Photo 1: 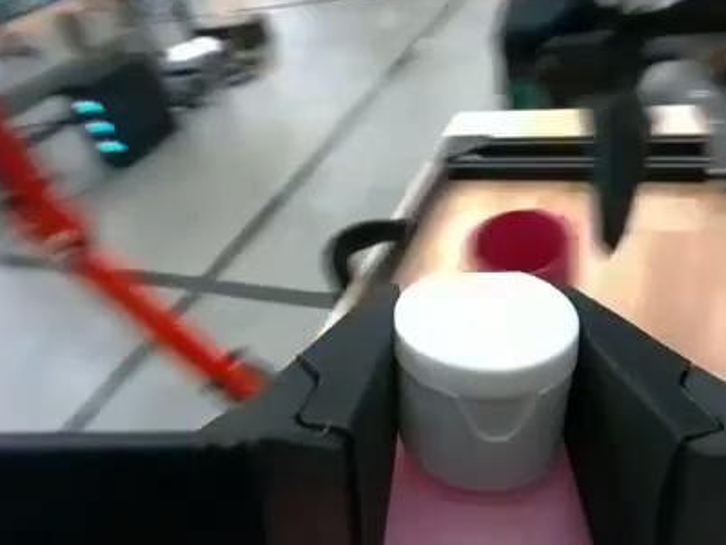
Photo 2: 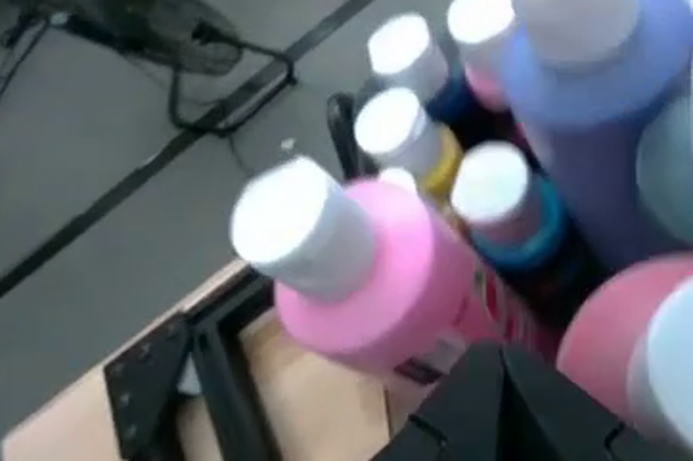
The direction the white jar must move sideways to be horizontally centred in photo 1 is left.
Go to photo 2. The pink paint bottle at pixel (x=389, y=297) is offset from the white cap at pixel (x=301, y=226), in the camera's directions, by 1.9cm to the right, 1.6cm down and 1.4cm forward.
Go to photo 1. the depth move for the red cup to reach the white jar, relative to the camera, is closer
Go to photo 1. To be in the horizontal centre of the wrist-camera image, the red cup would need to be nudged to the left.
